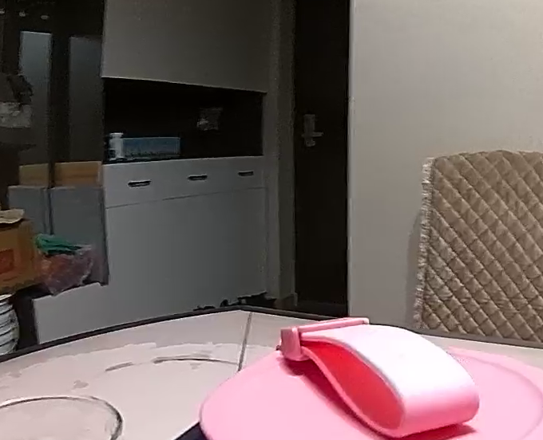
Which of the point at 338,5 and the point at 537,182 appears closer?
the point at 537,182

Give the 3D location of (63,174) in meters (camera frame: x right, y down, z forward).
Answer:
(-0.900, -0.208, 2.456)

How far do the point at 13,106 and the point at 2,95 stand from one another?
0.217 feet

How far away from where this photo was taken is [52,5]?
2395 mm

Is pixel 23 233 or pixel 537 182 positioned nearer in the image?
pixel 537 182

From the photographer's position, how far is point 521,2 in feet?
4.04

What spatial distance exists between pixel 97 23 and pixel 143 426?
2231 mm

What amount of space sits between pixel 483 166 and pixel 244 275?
6.691 ft

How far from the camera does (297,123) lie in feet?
10.89

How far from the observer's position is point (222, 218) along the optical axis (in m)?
2.94

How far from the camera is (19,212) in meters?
2.09

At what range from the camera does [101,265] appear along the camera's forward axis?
2354mm

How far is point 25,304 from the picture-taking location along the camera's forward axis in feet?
6.82

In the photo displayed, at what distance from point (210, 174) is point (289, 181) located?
23.99 inches

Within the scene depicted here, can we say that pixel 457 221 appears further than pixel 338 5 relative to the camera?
No

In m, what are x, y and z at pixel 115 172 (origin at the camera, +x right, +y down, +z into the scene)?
(-0.642, -0.201, 2.382)

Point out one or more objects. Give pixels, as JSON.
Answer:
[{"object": "glass bowl", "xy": [35, 426]}]

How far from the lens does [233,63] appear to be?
3.01 m
